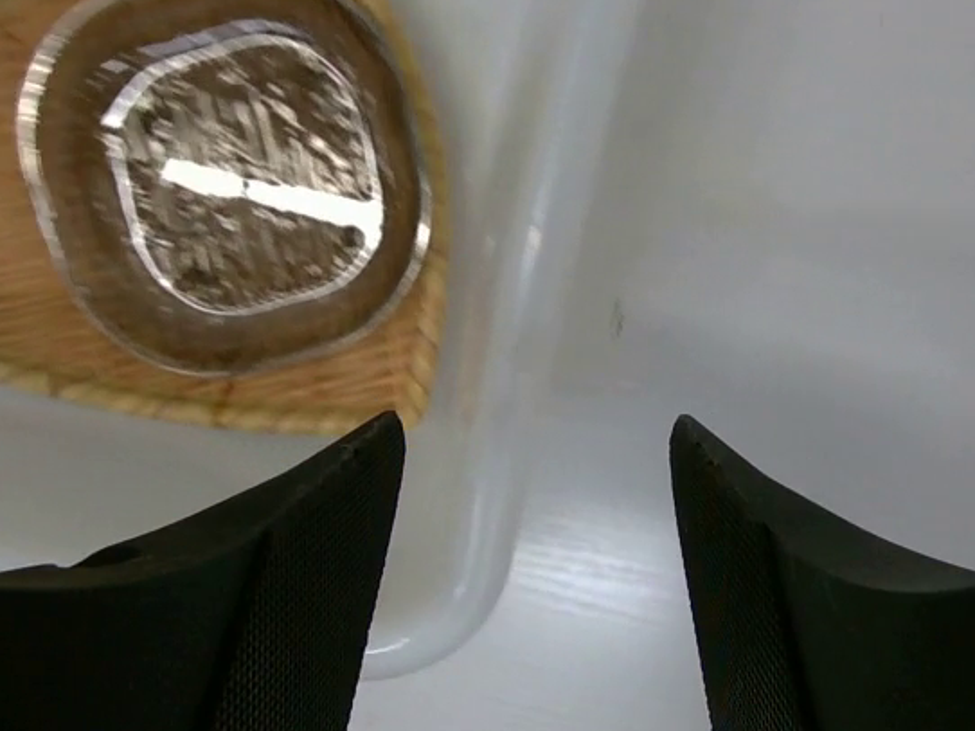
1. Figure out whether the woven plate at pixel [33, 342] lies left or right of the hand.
I'd say left.
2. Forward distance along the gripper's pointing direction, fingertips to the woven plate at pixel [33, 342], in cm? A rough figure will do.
About 9 cm along the axis.
